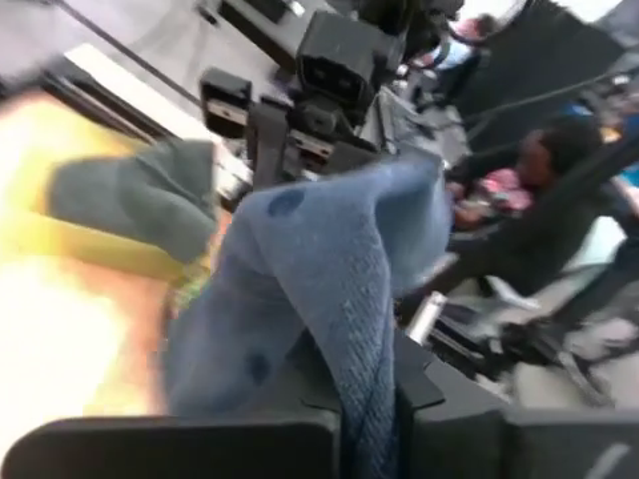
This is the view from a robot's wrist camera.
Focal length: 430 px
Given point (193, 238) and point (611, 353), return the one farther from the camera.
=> That would be point (611, 353).
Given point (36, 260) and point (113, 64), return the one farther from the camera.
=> That would be point (113, 64).
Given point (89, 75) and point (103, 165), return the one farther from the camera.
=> That would be point (89, 75).
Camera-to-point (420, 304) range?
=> Depth: 81.5 centimeters.
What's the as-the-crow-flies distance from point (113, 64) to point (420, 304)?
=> About 71.7 centimeters apart.
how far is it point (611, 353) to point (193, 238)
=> They're about 400.5 centimeters apart.
